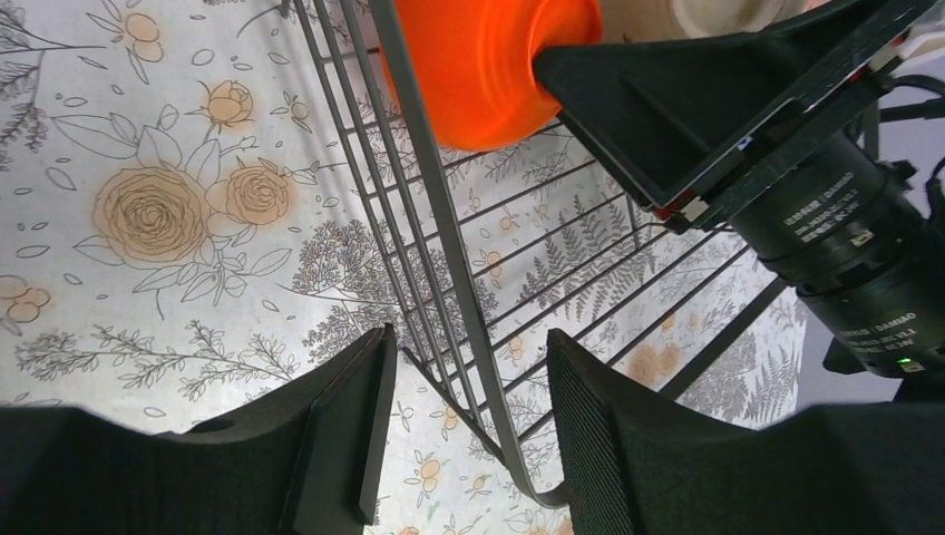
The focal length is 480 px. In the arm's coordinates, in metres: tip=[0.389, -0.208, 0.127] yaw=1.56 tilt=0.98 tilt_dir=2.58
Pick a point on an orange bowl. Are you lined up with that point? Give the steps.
Orange bowl: at (477, 39)
Going straight down, the gripper lands at: (329, 293)
Gap right in the picture: about 0.028 m
Gap up in the picture: about 0.104 m
Picture right, in the arm's axes = (cos(yaw), sin(yaw)) = (cos(1.56), sin(1.56)) = (0.011, 1.000)
Picture up, in the arm's axes = (-sin(yaw), cos(yaw)) = (-1.000, 0.011)
Move = gap right * picture right + gap up * picture up = 0.028 * (0.011, 1.000) + 0.104 * (-1.000, 0.011) = (-0.104, 0.029) m
Goal = tip + move = (0.389, -0.208) + (-0.104, 0.029) = (0.285, -0.179) m
Distance to move = sqrt((-0.104)^2 + 0.029^2) = 0.108 m
Lined up (within 0.02 m)? 0.108 >= 0.02, so no
